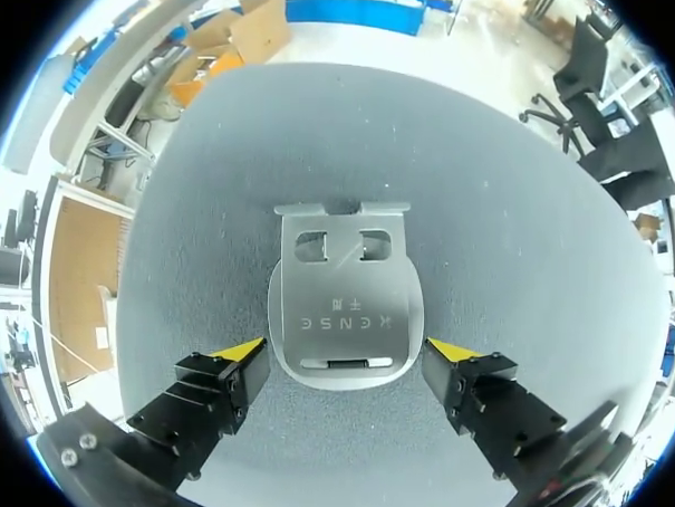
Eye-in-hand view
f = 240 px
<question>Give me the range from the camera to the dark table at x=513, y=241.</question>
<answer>12.6cm</answer>
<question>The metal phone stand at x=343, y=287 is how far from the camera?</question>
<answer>10.7cm</answer>
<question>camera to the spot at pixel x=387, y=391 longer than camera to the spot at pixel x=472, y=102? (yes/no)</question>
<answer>no</answer>
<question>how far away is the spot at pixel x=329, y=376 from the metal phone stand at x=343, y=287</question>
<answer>4.8cm</answer>
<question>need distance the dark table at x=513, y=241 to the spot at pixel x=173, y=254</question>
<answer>23.2cm</answer>
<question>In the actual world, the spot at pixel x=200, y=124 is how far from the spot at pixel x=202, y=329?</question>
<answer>15.8cm</answer>
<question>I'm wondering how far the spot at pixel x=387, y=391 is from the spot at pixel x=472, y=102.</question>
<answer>22.5cm</answer>
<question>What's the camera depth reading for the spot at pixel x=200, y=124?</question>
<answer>14.7cm</answer>
